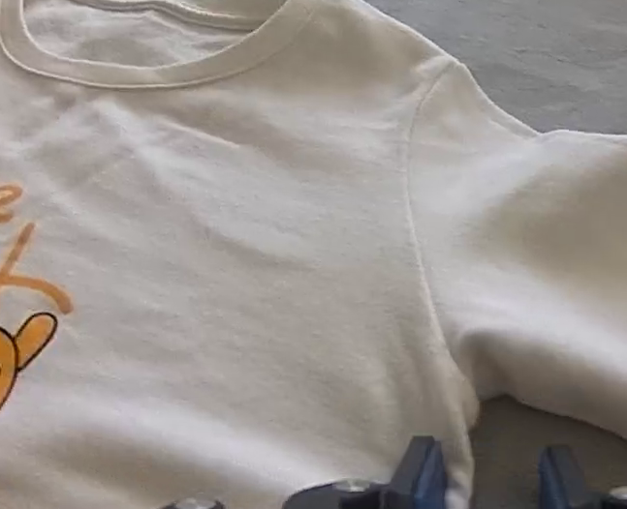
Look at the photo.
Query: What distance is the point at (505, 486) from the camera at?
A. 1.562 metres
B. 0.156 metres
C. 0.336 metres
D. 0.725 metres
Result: B
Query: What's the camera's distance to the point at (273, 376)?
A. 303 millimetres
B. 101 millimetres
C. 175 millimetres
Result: C
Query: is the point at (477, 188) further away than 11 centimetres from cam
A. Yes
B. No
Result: A
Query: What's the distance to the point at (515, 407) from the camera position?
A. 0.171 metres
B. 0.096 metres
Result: A
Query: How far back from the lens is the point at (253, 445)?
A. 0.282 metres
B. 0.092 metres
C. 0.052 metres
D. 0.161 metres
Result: D
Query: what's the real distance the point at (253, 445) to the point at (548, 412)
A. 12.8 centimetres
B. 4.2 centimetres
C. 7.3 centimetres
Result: C
